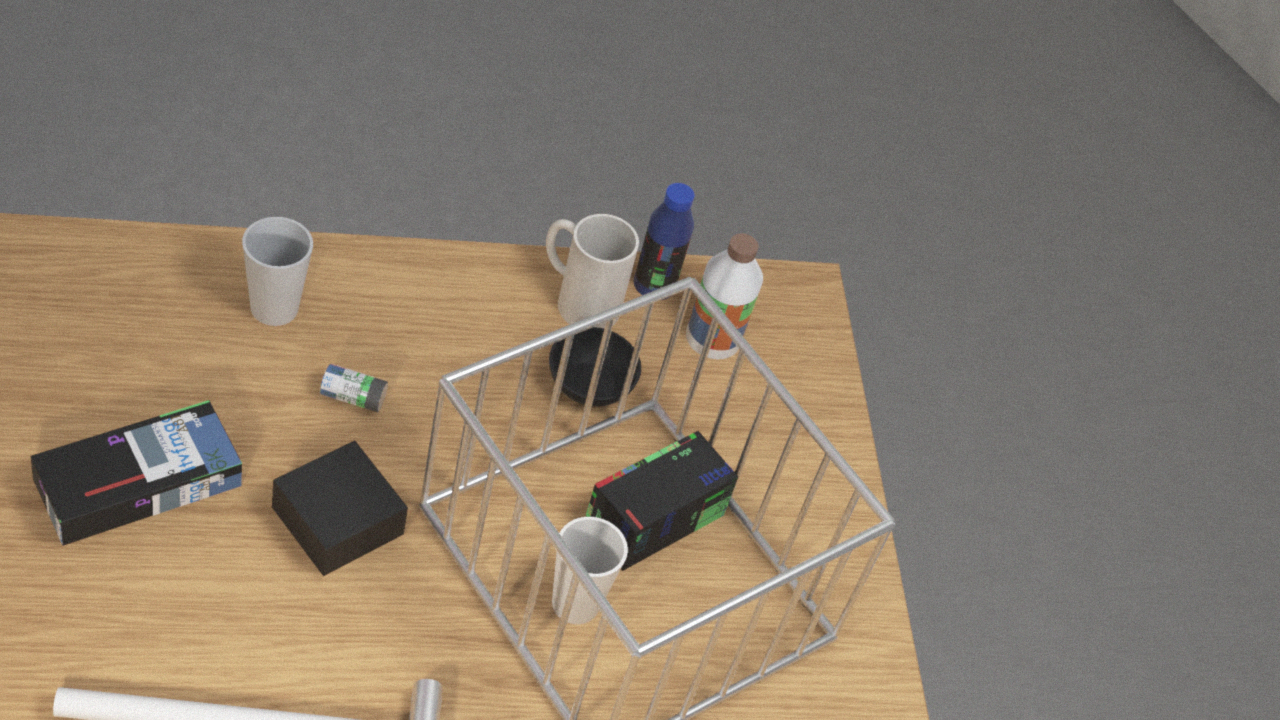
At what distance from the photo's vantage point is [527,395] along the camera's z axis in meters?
1.974

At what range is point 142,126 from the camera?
132.36 inches

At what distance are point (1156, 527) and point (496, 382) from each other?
1621 millimetres

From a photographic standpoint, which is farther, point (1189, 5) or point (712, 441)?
point (1189, 5)

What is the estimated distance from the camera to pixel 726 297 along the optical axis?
197.5cm

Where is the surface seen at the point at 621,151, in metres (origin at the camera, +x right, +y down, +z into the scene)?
(-0.035, -0.389, 3.543)

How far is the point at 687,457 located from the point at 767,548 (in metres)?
0.124

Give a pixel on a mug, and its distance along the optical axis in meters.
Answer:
[593, 265], 1.965 meters

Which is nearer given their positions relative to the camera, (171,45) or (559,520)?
(559,520)

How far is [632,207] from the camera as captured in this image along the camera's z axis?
3.456 metres

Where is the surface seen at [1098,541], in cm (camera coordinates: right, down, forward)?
(76.5, 30.3, 316.6)

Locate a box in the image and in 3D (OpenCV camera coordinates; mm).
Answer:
(136,472), at (-473, 106, 1781)

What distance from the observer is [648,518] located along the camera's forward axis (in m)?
1.817

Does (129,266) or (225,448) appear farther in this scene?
(129,266)

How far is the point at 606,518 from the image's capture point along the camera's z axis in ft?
6.039

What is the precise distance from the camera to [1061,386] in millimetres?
3371

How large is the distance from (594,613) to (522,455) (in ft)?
0.640

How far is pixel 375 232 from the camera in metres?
3.305

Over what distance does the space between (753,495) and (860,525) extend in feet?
0.374
